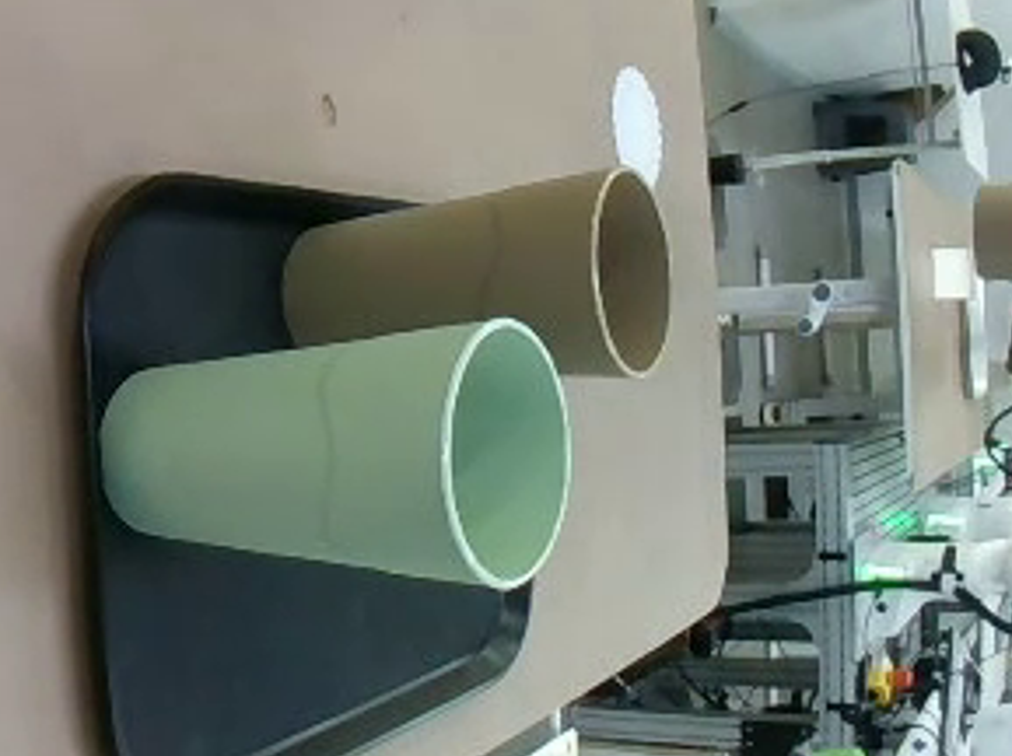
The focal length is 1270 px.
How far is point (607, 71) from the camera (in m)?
0.915
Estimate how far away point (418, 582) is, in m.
0.649
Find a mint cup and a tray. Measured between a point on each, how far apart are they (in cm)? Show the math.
Mint cup: at (407, 453), depth ≈ 37.7 cm
Tray: at (253, 666), depth ≈ 53.4 cm
Difference in the image plane ≈ 13.0 cm
Depth difference = 53.4 − 37.7 = 15.7 cm
Distance = √(difference in the image plane² + depth difference²) = √(13.0² + 15.7²) = 20.4 cm
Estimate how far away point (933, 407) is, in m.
2.404
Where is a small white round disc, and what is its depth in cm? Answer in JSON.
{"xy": [635, 106], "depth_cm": 95.6}
